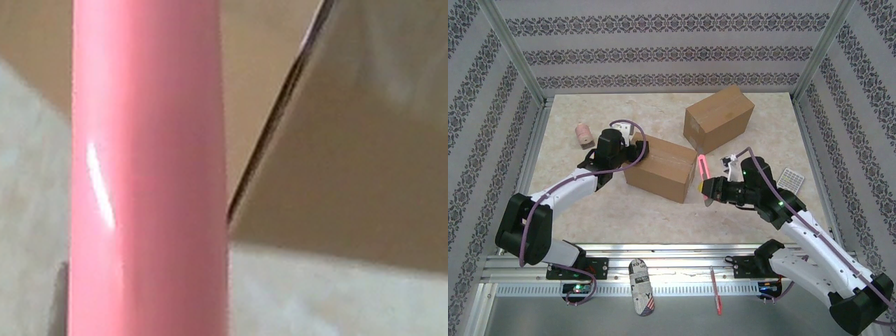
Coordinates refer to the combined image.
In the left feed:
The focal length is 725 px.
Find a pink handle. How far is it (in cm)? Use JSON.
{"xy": [146, 228], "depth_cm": 5.3}
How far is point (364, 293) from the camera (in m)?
0.31
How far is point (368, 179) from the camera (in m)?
0.16
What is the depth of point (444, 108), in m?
0.16
